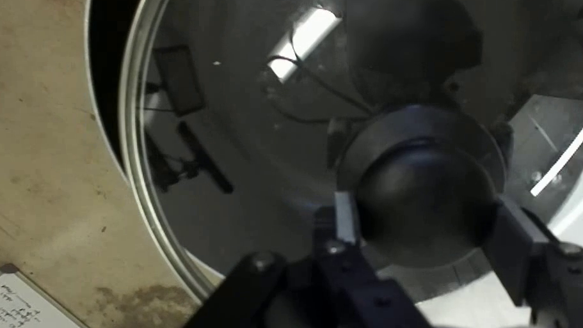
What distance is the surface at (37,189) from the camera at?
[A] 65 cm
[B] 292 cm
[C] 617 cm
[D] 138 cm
D
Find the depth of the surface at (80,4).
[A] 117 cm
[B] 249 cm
A
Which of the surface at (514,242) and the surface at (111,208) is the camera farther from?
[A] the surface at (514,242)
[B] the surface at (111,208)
B
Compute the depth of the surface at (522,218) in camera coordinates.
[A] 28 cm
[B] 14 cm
B
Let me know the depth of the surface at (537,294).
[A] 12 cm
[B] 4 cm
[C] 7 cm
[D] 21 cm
A
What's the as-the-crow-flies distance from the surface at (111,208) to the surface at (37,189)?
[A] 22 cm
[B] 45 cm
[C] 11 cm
A
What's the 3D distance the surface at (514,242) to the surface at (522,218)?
1 cm
